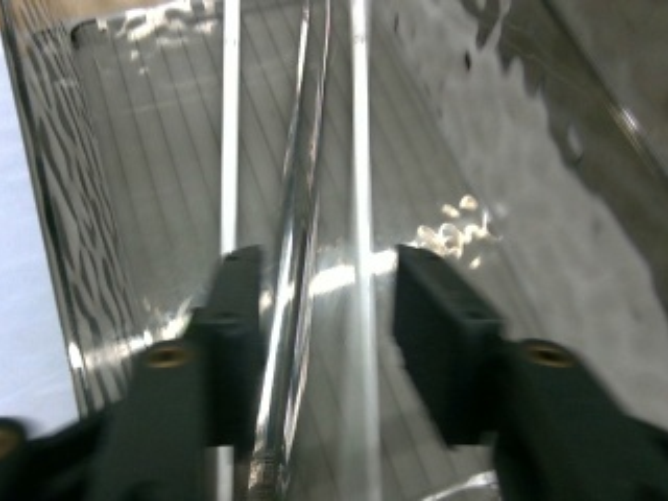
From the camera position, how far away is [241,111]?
0.653 ft

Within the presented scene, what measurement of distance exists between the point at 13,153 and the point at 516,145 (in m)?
0.201

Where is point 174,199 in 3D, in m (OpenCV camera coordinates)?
(-0.065, -0.021, 0.180)

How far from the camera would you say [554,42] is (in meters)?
0.146

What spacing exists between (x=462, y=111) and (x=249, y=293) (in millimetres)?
146

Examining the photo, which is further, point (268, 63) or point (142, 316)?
point (268, 63)

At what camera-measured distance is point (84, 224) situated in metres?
0.123

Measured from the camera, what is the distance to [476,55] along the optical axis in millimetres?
177

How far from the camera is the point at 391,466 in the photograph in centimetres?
16.1

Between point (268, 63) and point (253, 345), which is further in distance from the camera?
point (268, 63)

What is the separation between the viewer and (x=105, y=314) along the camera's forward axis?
116 mm

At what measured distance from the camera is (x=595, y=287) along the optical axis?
0.158m

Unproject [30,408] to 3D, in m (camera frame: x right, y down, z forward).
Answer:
(-0.105, 0.055, 0.147)

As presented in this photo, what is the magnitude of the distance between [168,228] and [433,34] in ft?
0.454

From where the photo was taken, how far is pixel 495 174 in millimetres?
187

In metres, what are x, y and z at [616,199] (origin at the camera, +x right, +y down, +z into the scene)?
(0.083, -0.015, 0.142)

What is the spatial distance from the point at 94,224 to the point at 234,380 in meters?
0.091

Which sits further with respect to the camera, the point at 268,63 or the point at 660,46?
the point at 268,63

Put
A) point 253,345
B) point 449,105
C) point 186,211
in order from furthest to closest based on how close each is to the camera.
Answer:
point 449,105, point 186,211, point 253,345

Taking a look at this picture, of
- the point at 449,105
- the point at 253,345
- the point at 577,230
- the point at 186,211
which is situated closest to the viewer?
the point at 253,345

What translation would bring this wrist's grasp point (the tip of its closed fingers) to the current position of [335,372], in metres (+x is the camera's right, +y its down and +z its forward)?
(0.001, 0.037, 0.054)

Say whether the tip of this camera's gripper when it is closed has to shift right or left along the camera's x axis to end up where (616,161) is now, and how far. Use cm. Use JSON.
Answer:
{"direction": "right", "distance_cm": 8.2}

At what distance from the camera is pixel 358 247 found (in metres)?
0.186

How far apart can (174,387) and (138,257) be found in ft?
0.400

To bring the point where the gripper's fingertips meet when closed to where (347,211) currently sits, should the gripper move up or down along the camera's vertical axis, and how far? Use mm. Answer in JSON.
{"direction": "up", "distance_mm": 24}

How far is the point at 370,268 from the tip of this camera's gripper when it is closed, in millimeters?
72

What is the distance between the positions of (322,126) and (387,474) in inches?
5.63
